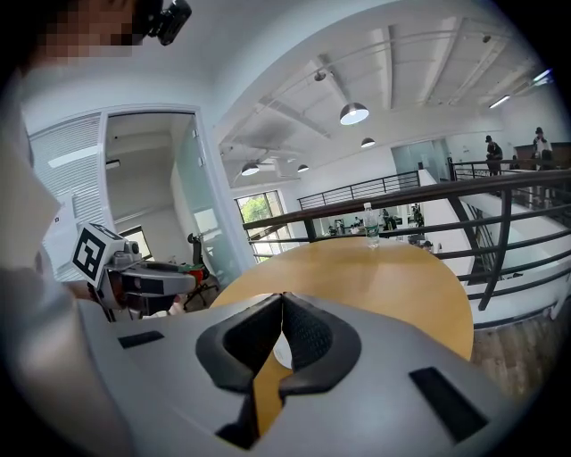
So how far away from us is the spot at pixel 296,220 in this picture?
1.07 meters

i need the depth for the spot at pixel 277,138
4.36 meters

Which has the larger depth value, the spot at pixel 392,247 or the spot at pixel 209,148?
The spot at pixel 209,148

